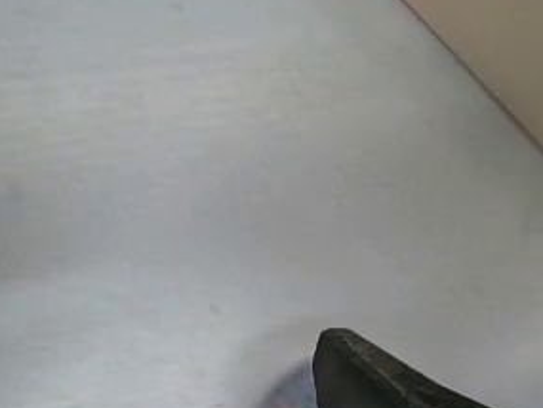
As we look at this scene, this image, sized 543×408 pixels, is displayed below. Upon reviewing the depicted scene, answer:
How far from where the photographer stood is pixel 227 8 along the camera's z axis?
0.289 m

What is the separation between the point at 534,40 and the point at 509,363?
5.44 inches

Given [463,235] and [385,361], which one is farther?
[463,235]

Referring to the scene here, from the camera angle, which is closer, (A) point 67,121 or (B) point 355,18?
(A) point 67,121

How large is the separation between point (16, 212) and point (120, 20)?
0.263 feet

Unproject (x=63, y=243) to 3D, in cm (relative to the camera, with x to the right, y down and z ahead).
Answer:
(-7.6, 1.4, 26.8)

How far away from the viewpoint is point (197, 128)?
286 millimetres

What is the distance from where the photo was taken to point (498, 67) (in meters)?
0.313

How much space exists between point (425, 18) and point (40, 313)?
0.622 ft

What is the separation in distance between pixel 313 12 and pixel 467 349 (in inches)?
6.10

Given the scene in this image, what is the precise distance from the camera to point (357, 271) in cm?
31.3

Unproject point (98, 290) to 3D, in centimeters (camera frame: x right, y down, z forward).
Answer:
(-6.5, 3.2, 27.3)

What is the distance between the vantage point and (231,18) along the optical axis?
290 millimetres

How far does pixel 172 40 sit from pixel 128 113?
0.032 meters

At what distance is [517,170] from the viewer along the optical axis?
34.0cm

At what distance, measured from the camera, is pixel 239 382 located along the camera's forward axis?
0.968ft

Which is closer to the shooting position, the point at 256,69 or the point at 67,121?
the point at 67,121

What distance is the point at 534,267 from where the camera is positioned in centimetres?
34.5

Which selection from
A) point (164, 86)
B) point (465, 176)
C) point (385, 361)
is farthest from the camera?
point (465, 176)

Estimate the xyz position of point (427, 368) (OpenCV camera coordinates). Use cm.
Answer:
(6.5, 7.0, 32.7)

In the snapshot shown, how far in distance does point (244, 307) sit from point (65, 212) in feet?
0.261

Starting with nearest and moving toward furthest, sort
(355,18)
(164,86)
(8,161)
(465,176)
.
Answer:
(8,161)
(164,86)
(355,18)
(465,176)

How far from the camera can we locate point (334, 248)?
309 millimetres
